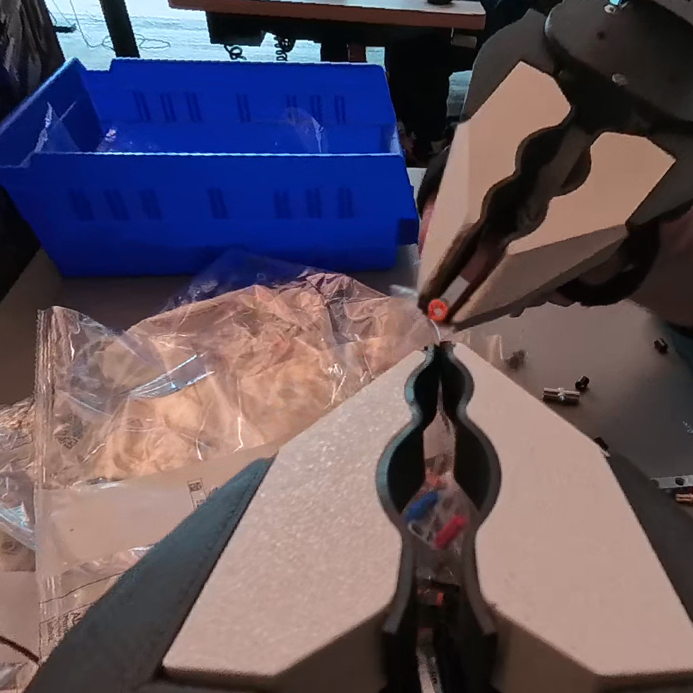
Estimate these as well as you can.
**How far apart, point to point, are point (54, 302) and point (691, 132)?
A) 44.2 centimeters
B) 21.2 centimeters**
A

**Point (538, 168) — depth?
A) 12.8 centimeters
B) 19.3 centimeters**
B

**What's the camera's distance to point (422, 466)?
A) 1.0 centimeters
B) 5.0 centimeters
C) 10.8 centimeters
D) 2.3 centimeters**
C

